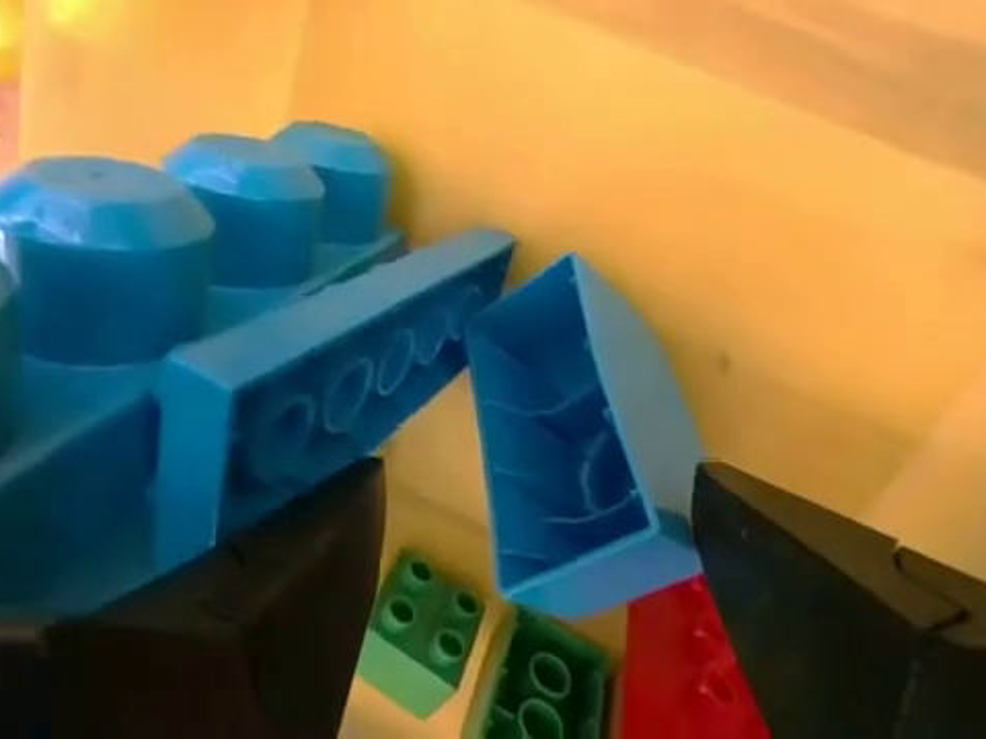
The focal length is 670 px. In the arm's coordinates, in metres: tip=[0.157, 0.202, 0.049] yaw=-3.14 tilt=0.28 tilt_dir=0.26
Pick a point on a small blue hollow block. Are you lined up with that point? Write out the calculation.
Small blue hollow block: pixel (578, 444)
Spot straight below the gripper: (573, 400)
Gap right in the picture ≈ 0.002 m
Gap up in the picture ≈ -0.009 m
Picture right, in the arm's axes = (cos(yaw), sin(yaw)) = (cos(-3.14), sin(-3.14)) = (-1.000, -0.002)
Picture up, in the arm's axes = (-sin(yaw), cos(yaw)) = (0.002, -1.000)
Move = gap right * picture right + gap up * picture up = 0.002 * (-1.000, -0.002) + (-0.009) * (0.002, -1.000) = (-0.002, 0.009) m
New position = tip + move = (0.157, 0.202) + (-0.002, 0.009) = (0.155, 0.211) m
Length of the move = sqrt((-0.002)^2 + 0.009^2) = 0.009 m
Lined up (within 0.02 m)? 0.009 < 0.02, so yes
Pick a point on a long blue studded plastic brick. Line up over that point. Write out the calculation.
Long blue studded plastic brick: pixel (109, 308)
Spot straight below the gripper: (573, 400)
Gap right in the picture ≈ -0.048 m
Gap up in the picture ≈ 0.036 m
Picture right, in the arm's axes = (cos(yaw), sin(yaw)) = (cos(-3.14), sin(-3.14)) = (-1.000, -0.002)
Picture up, in the arm's axes = (-sin(yaw), cos(yaw)) = (0.002, -1.000)
Move = gap right * picture right + gap up * picture up = -0.048 * (-1.000, -0.002) + 0.036 * (0.002, -1.000) = (0.048, -0.036) m
New position = tip + move = (0.157, 0.202) + (0.048, -0.036) = (0.205, 0.166) m
Length of the move = sqrt(0.048^2 + (-0.036)^2) = 0.060 m
Lined up before moving (within 0.02 m)? 0.060 >= 0.02, so no
